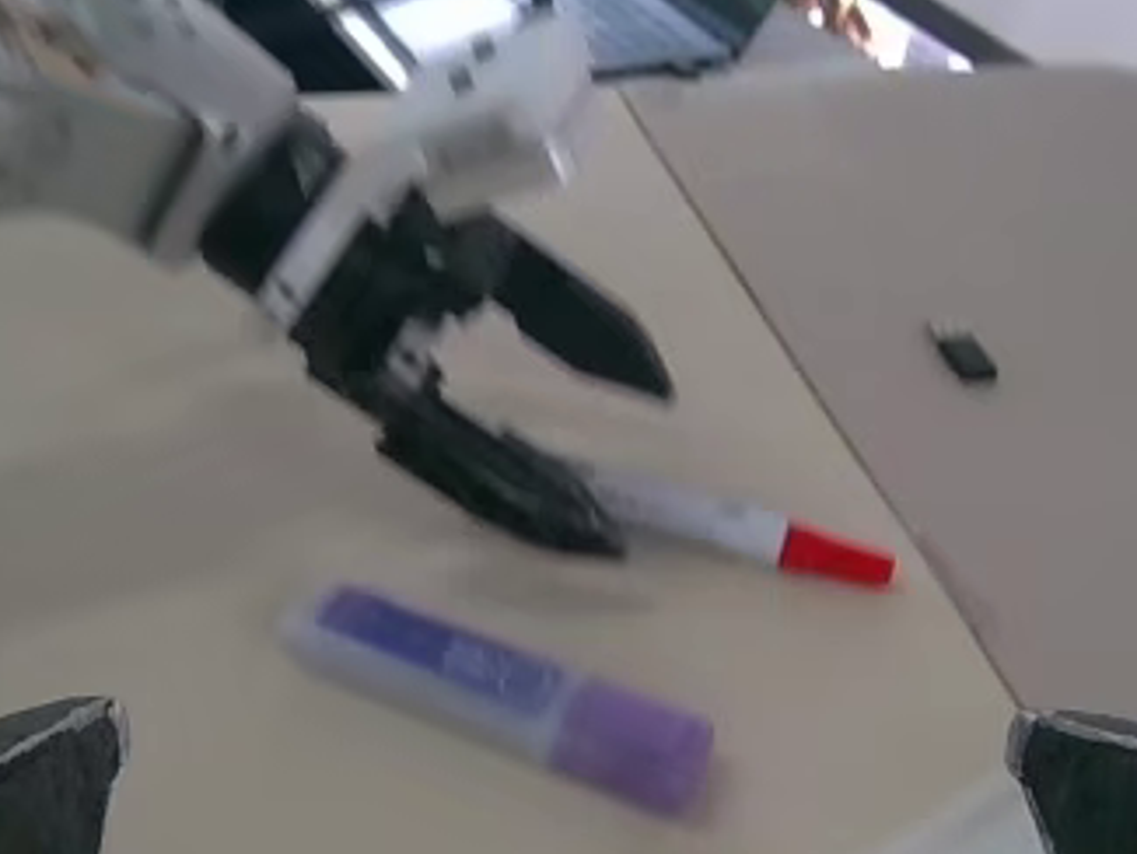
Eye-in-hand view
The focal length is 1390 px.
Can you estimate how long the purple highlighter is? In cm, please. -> 10.9 centimetres.
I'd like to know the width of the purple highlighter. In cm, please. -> 2.3 centimetres.
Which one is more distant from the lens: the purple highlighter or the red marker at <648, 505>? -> The red marker.
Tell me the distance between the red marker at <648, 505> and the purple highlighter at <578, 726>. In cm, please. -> 9.4 centimetres.
